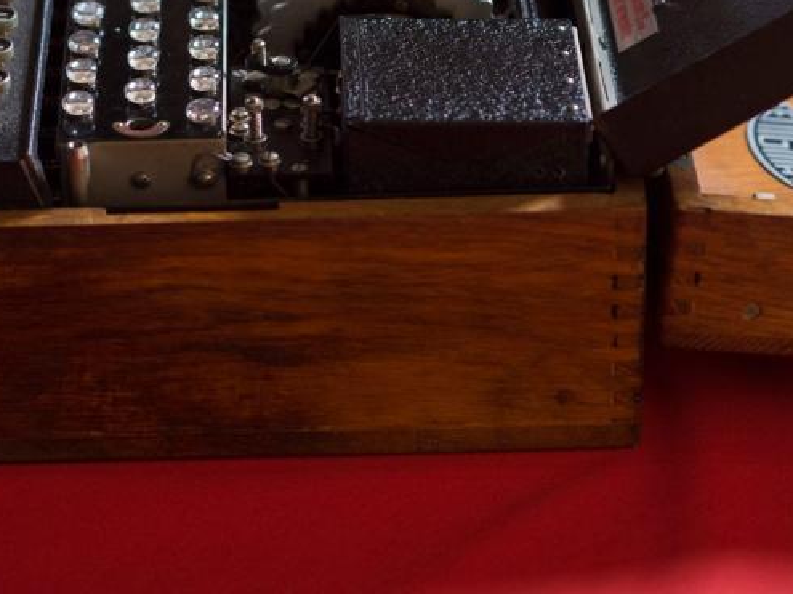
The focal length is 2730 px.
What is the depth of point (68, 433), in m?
0.939
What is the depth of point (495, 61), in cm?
92.2
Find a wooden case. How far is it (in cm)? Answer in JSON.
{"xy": [152, 322], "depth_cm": 91.5}
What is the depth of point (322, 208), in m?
0.902
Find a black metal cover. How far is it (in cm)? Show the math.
Position in the image: (462, 106)
Opposite edges: (340, 100), (590, 112)
Size in the image = √((590 − 340)² + (112 − 100)²) = 250 px
Actual size ≈ 8.3 cm
Distance = focal length × actual size ÷ size in the image = 2730 × 8.3 ÷ 250 = 90.6 cm
